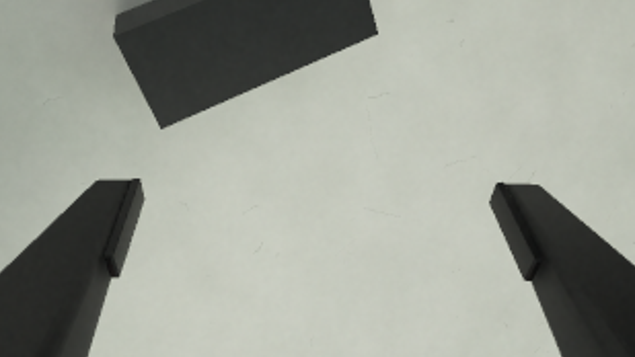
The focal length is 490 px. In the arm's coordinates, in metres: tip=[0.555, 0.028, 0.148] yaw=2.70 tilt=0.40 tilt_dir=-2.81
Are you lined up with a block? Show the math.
Block: at (245, 27)
Going straight down, the gripper lands at: (228, 66)
Gap right in the picture ≈ 0.007 m
Gap up in the picture ≈ 0.016 m
Picture right, in the arm's axes = (cos(yaw), sin(yaw)) = (cos(2.70), sin(2.70)) = (-0.904, 0.427)
Picture up, in the arm's axes = (-sin(yaw), cos(yaw)) = (-0.427, -0.904)
Move = gap right × picture right + gap up × picture up = 0.007 × (-0.904, 0.427) + 0.016 × (-0.427, -0.904) = (-0.013, -0.011) m
New position = tip + move = (0.555, 0.028) + (-0.013, -0.011) = (0.542, 0.017) m
Distance to move = √((-0.013)² + (-0.011)²) = 0.017 m
Lined up (within 0.02 m)? 0.017 < 0.02, so yes
